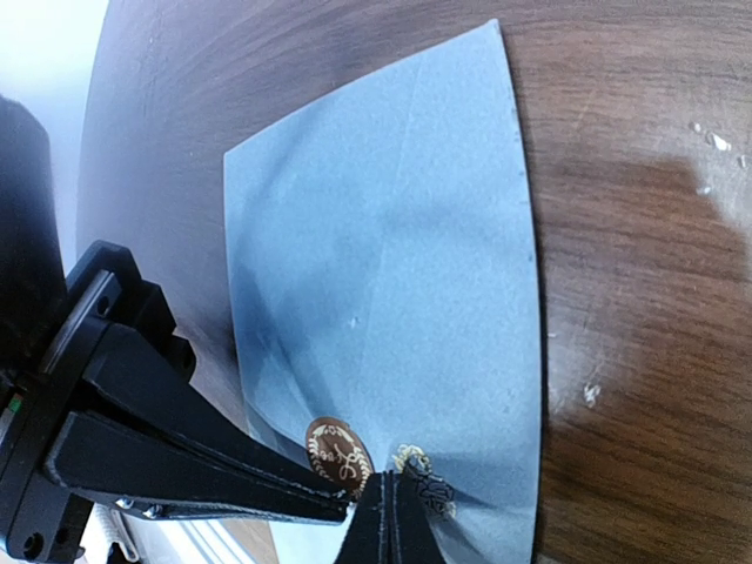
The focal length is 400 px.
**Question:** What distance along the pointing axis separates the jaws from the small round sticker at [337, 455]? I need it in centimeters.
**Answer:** around 1.7 cm

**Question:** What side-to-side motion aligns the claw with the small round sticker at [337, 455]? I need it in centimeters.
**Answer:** left 1.5 cm

